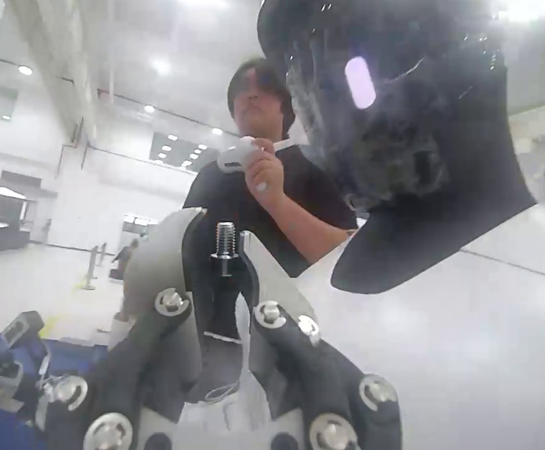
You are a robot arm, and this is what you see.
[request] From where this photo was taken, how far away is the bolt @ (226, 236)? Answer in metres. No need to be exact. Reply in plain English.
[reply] The bolt @ (226, 236) lies at roughly 0.13 metres from the camera.
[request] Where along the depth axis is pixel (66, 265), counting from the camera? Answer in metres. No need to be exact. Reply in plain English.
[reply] The distance from the camera to pixel (66, 265) is 5.23 metres.
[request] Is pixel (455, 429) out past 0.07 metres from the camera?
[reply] yep
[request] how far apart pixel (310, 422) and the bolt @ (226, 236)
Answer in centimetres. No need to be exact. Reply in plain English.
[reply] Measured point to point, pixel (310, 422) and the bolt @ (226, 236) are 9 centimetres apart.
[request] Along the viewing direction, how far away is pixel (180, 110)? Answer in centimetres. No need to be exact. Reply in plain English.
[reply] Pixel (180, 110) has a depth from the camera of 643 centimetres.
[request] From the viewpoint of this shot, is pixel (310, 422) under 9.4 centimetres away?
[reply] yep
